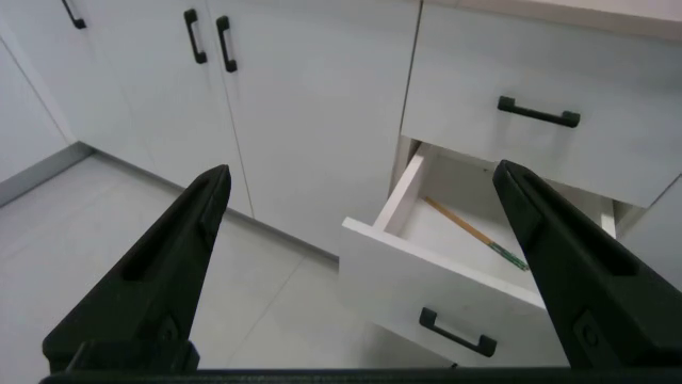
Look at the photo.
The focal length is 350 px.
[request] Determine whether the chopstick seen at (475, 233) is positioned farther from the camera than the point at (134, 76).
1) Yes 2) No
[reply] 2
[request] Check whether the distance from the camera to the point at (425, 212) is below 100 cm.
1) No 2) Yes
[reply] 2
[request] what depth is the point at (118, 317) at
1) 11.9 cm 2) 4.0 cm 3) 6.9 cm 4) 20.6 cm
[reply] 3
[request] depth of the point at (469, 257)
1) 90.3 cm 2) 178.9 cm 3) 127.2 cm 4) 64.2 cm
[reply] 4
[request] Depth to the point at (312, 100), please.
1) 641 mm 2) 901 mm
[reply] 1
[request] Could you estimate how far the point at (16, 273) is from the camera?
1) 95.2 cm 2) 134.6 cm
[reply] 1
